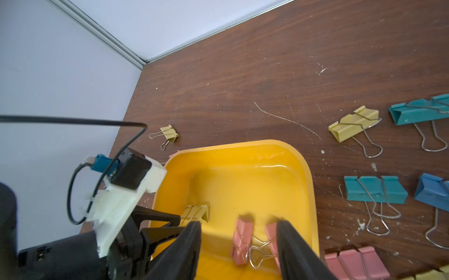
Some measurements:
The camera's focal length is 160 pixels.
forward fingertip travel left to the teal clip at (396, 194) ... 2.4 inches
the pink clip at (376, 270) side-to-side offset from the gripper axis ... Right 5.6 inches
Up/down (gripper camera) from the gripper's centerline to the pink clip at (376, 270) ... Down
gripper advance to level with the pink clip at (376, 270) ... 0.9 inches
